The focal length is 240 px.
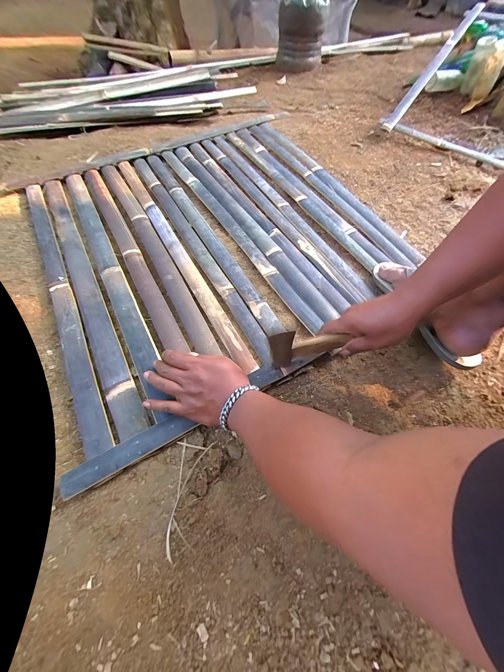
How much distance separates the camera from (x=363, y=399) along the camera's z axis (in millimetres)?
419

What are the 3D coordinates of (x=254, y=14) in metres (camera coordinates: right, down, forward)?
(0.011, -1.790, 1.338)

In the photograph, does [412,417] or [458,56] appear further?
[458,56]

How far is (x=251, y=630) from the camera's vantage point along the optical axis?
0.882 ft

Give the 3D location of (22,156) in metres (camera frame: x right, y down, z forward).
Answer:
(-0.771, -0.603, 0.807)

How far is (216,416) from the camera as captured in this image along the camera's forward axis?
33.9cm

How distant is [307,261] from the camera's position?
55.1cm

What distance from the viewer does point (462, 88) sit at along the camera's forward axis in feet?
3.419

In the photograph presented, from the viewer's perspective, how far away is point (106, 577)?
0.928 feet

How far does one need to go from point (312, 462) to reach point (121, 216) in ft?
2.377

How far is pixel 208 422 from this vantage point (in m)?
0.345

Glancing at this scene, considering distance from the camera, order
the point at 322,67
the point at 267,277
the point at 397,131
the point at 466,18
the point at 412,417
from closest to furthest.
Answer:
the point at 412,417, the point at 267,277, the point at 397,131, the point at 466,18, the point at 322,67

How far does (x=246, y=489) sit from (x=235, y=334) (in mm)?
249

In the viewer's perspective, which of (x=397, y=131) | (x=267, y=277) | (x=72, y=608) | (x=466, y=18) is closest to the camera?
(x=72, y=608)

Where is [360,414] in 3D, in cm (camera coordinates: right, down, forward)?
(18.3, 13.1, 40.3)

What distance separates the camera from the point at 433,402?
16.31 inches

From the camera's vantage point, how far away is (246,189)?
0.698 metres

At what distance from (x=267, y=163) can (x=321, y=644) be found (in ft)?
3.259

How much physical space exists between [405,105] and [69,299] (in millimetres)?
1304

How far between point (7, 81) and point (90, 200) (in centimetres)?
192.6

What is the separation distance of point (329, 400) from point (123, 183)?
31.67 inches

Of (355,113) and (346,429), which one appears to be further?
(355,113)

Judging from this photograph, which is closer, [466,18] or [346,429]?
[346,429]
